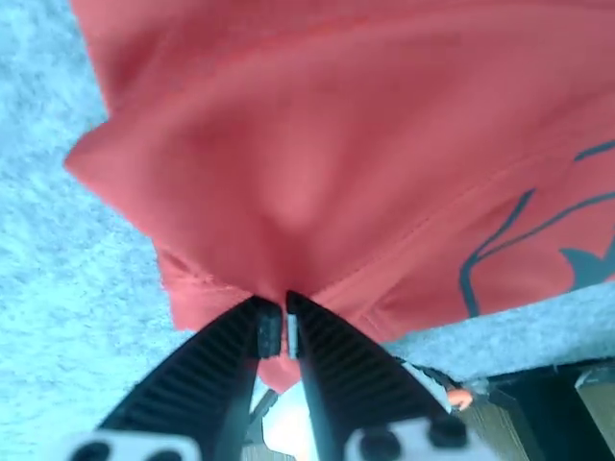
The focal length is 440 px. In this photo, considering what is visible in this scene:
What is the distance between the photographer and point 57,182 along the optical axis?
0.113 metres

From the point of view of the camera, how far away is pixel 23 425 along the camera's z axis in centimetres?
23.0

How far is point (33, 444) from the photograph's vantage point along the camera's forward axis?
25.3 cm

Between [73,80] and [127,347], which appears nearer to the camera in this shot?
[73,80]

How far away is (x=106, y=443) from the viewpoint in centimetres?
7.4

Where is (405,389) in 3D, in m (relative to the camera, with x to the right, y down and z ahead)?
(0.021, 0.033, 0.088)

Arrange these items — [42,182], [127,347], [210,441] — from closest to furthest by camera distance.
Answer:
[210,441], [42,182], [127,347]

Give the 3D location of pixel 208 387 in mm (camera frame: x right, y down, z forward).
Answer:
(-19, 33, 91)

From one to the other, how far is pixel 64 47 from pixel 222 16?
0.033 meters

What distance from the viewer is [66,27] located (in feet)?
0.287

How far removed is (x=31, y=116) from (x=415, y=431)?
106mm

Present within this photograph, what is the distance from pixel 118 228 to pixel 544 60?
0.400 feet

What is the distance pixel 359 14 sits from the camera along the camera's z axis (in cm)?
9.5

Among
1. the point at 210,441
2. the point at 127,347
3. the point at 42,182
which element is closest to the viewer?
the point at 210,441

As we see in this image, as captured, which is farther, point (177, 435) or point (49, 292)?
point (49, 292)

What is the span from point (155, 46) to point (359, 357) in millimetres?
80

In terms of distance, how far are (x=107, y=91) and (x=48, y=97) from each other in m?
0.014

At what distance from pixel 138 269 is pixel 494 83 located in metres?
0.113

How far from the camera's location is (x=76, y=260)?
129mm

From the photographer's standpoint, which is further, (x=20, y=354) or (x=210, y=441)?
(x=20, y=354)

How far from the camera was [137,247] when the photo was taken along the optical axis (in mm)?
128

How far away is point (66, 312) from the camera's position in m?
0.145

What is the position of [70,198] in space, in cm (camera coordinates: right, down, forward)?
(-6.0, -0.8, 11.5)
